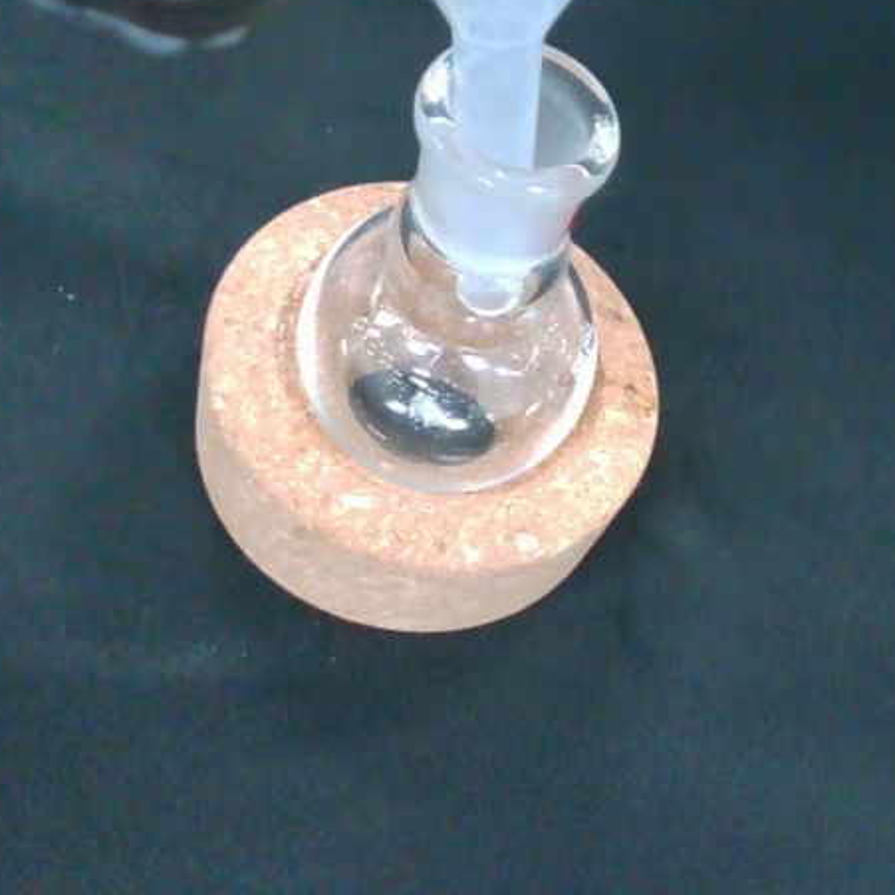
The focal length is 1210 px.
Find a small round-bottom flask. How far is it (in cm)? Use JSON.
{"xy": [447, 330], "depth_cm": 18.9}
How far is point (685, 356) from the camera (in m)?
0.264
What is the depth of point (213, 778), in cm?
19.1
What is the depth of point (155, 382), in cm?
22.2
